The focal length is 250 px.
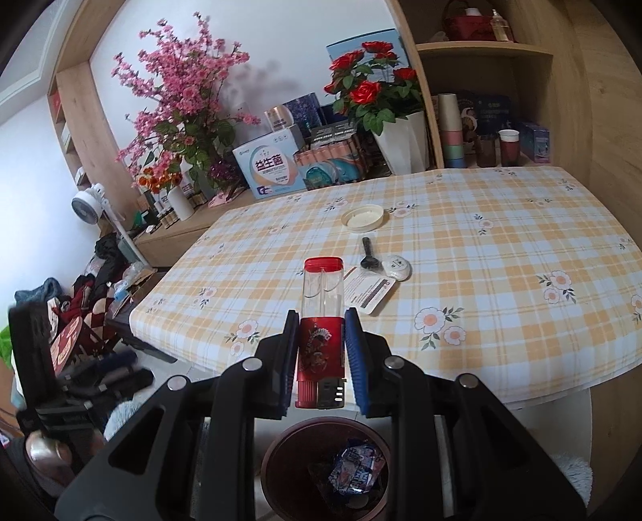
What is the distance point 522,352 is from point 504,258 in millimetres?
157

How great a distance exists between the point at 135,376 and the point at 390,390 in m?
0.191

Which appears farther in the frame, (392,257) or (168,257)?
(168,257)

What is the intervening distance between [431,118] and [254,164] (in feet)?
2.117

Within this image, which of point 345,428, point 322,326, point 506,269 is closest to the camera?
point 322,326

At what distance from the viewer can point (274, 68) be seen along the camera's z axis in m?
0.837

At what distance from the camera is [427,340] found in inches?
9.97

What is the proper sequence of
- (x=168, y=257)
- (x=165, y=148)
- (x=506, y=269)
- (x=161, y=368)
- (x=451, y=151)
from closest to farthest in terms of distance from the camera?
(x=506, y=269)
(x=451, y=151)
(x=165, y=148)
(x=161, y=368)
(x=168, y=257)

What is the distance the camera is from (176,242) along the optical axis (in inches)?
47.58

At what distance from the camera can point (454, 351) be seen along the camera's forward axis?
22.8cm

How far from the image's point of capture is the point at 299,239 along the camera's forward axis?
531 mm

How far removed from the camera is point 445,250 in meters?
0.355

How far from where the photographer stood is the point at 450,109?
1.656ft

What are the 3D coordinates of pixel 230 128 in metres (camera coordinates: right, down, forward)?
(-0.439, -0.618, 1.017)

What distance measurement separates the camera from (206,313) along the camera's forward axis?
16.88 inches

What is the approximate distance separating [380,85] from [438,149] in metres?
0.228

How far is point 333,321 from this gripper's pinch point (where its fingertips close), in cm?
1.3

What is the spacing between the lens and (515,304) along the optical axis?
234mm

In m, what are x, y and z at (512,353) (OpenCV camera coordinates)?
(0.206, 0.105, 0.192)

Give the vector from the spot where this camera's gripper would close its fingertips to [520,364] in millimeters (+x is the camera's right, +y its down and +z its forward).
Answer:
(208, 77, 49)

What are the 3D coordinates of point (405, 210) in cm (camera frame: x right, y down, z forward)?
(17.2, -9.7, 48.6)

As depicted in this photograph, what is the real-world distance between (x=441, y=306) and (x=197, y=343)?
38.8 centimetres

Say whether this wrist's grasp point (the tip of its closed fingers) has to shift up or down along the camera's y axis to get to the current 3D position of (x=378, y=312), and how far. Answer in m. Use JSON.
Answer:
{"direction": "down", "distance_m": 0.036}

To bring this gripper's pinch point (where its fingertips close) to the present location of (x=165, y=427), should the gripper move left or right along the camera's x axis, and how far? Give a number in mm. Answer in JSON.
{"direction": "left", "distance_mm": 43}

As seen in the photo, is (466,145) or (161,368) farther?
(161,368)

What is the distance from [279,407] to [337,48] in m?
0.998

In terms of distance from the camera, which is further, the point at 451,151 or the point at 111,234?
the point at 111,234
